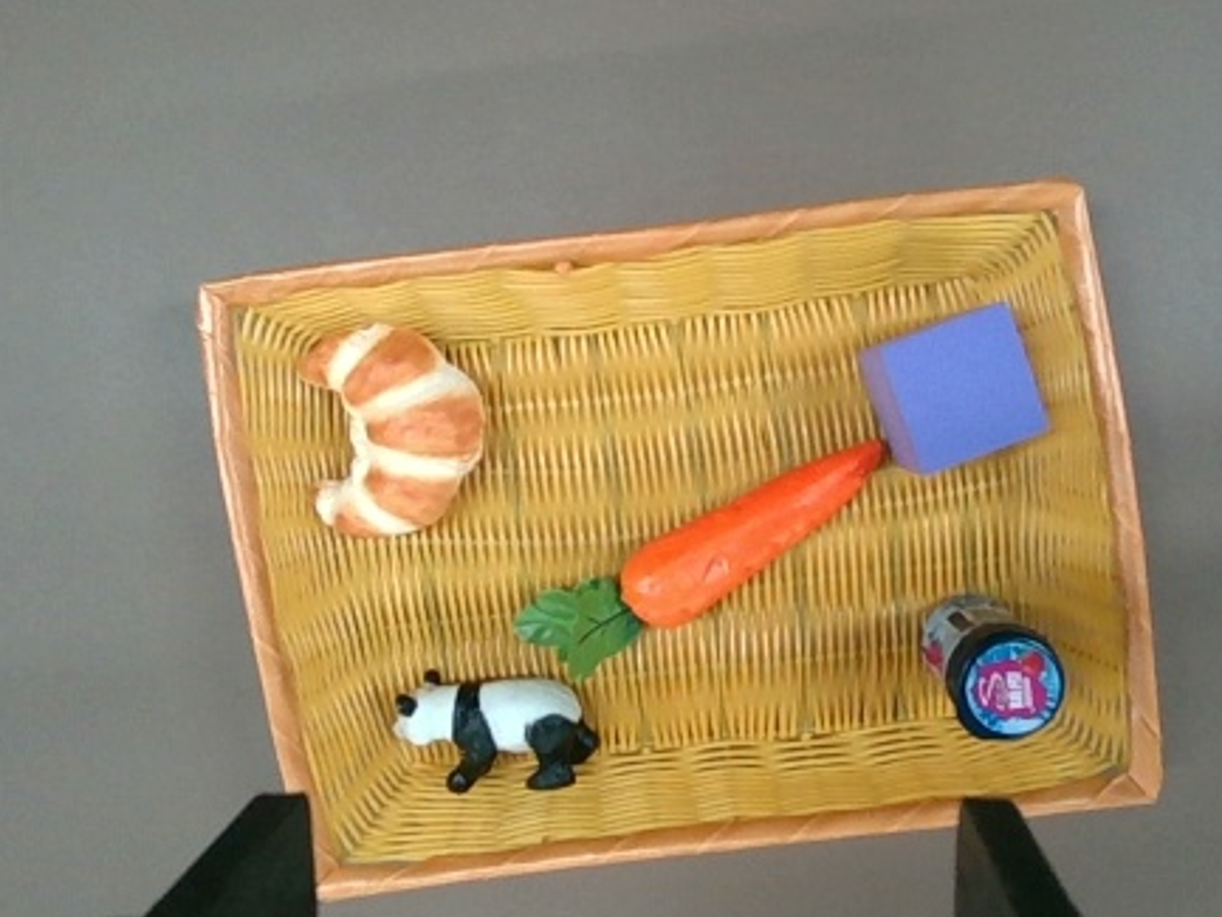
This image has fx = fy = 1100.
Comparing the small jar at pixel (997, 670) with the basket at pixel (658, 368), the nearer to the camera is the small jar.
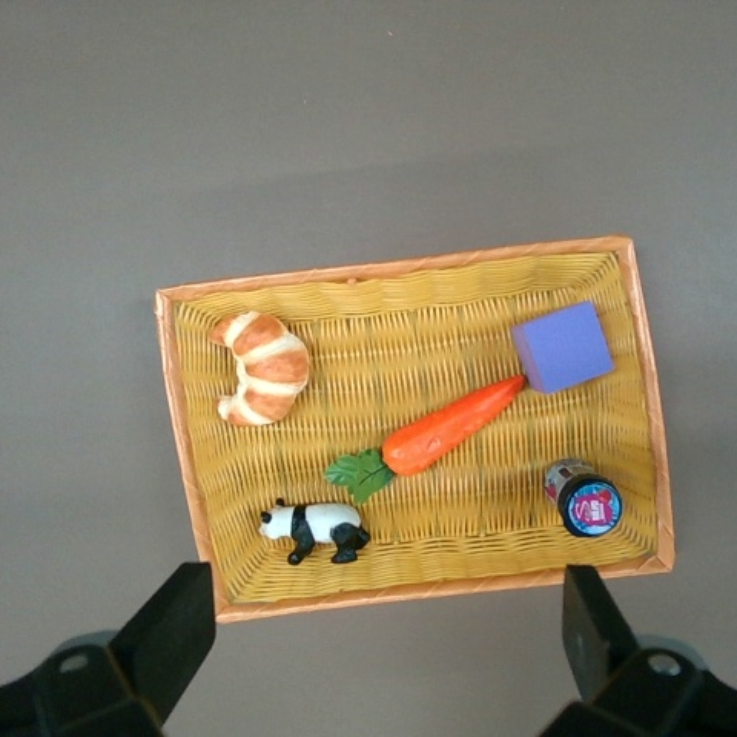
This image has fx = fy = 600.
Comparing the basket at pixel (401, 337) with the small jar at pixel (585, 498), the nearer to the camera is the small jar.
